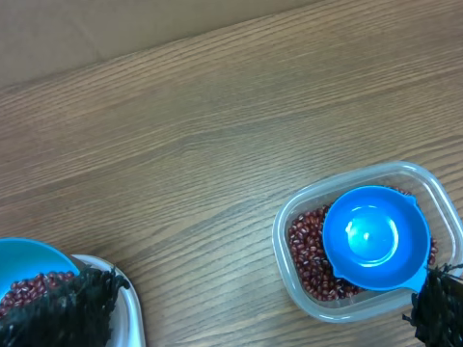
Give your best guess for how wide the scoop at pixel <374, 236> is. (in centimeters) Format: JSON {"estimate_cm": 8.8}
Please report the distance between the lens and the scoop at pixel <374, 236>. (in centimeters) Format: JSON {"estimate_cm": 29.0}
